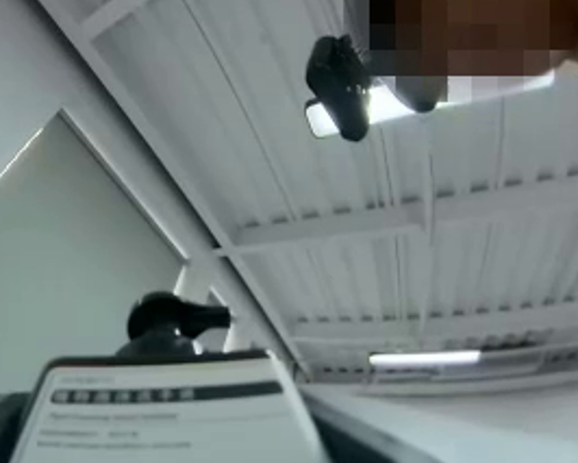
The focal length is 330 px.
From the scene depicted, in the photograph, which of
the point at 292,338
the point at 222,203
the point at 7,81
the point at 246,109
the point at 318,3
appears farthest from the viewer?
the point at 292,338

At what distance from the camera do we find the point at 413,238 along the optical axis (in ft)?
9.037

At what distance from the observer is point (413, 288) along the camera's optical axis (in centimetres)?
327.9

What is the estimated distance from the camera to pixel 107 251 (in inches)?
68.46

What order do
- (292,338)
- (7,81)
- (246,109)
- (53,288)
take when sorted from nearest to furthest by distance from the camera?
1. (7,81)
2. (53,288)
3. (246,109)
4. (292,338)

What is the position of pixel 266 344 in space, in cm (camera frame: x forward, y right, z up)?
(366.1, -20.6, -125.7)

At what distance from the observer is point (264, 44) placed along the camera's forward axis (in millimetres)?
1660

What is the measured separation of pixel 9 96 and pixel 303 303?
3.250 m

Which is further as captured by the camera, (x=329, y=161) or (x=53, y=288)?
(x=329, y=161)

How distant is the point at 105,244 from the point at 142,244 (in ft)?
1.155

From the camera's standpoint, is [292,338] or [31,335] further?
[292,338]

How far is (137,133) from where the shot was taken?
1.942 meters

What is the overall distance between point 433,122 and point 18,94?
86.94 inches

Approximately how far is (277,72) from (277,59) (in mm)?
76

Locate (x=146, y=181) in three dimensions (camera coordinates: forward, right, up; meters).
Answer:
(1.985, -0.899, 0.336)

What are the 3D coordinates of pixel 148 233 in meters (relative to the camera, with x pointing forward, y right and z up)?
(2.162, -0.963, -0.016)

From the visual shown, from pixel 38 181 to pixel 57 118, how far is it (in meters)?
0.437

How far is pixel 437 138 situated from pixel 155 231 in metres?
1.932

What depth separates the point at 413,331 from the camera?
3.614 meters

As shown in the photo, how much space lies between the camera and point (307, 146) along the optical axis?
2159 mm

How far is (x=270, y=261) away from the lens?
3075 millimetres

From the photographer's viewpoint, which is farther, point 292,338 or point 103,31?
point 292,338

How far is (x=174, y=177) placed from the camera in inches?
82.39
